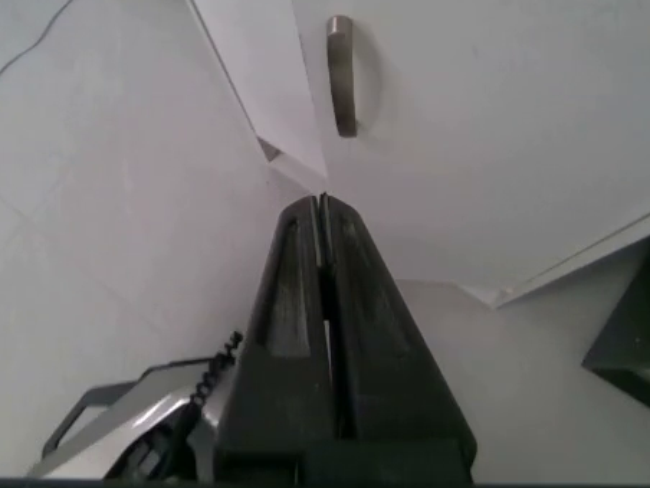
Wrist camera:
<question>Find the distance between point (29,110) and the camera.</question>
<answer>~1.055 metres</answer>
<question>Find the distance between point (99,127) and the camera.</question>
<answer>~1.013 metres</answer>
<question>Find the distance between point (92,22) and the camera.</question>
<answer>~1.091 metres</answer>
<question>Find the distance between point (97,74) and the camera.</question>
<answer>~1.056 metres</answer>
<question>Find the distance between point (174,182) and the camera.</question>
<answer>~0.952 metres</answer>
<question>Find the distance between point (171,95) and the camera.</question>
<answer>~1.014 metres</answer>
